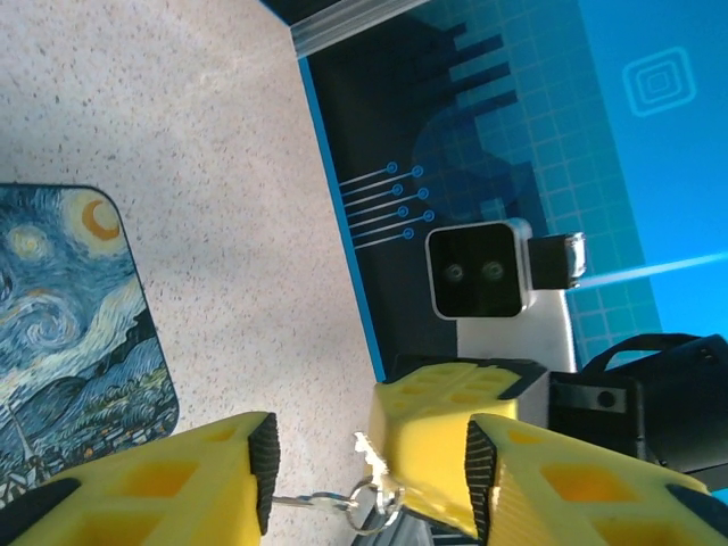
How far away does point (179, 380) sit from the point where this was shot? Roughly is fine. Point (179, 380) sits about 33 centimeters away.
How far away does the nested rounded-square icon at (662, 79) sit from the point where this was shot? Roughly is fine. The nested rounded-square icon at (662, 79) sits about 59 centimeters away.
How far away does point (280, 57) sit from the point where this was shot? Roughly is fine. Point (280, 57) sits about 65 centimeters away.
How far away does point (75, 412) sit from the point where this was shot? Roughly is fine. Point (75, 412) sits about 18 centimeters away.
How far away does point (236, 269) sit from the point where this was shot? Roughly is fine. Point (236, 269) sits about 43 centimeters away.
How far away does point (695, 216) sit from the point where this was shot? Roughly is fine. Point (695, 216) sits about 59 centimeters away.
